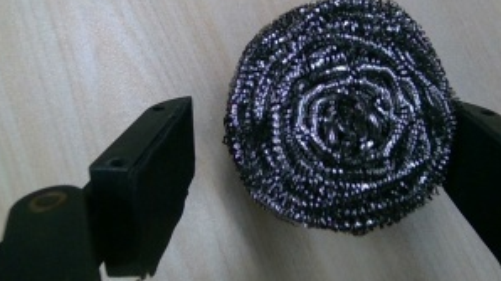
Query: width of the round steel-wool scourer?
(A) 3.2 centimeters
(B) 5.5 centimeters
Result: B
